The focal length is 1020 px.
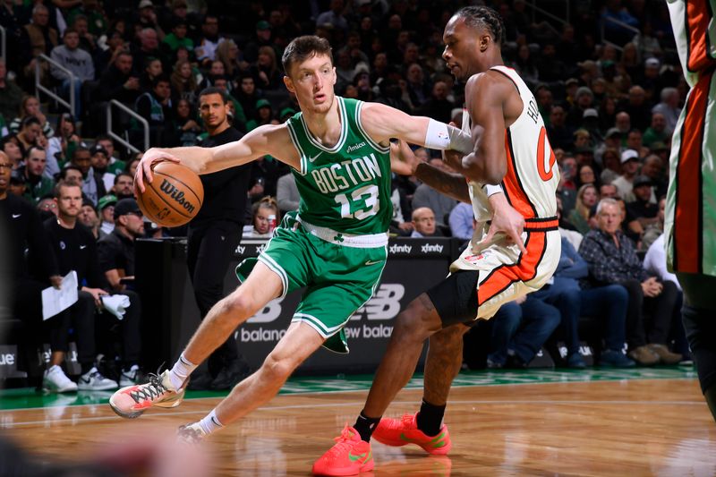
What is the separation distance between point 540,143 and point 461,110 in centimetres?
779

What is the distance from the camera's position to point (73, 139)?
37.3ft

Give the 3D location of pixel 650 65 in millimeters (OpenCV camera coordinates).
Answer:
(5081, -3004, 17719)

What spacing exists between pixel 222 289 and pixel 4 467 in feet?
22.0

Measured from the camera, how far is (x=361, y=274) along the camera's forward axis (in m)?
4.72

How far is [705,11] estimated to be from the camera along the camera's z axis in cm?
248

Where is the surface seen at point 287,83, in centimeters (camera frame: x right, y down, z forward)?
(-33, -72, 471)

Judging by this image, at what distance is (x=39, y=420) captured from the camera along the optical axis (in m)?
6.07

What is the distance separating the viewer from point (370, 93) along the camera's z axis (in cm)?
1428

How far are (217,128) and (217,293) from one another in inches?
50.0

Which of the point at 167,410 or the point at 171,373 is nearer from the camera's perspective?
the point at 171,373

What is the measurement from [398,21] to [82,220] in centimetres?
890

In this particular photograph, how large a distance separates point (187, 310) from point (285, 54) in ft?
13.2

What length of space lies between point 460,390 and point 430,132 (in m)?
3.82

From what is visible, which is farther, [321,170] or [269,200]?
[269,200]

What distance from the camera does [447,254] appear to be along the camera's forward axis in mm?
9508

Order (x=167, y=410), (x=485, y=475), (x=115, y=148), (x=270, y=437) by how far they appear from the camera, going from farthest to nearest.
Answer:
(x=115, y=148), (x=167, y=410), (x=270, y=437), (x=485, y=475)

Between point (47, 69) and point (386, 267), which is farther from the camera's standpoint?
point (47, 69)

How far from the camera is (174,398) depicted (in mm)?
4711

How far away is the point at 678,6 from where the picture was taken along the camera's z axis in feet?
8.43

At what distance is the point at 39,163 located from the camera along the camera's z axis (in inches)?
393

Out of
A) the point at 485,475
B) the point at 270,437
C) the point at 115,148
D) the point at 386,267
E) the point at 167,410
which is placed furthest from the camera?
the point at 115,148

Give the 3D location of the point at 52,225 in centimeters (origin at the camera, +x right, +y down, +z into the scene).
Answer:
(-249, -11, 830)
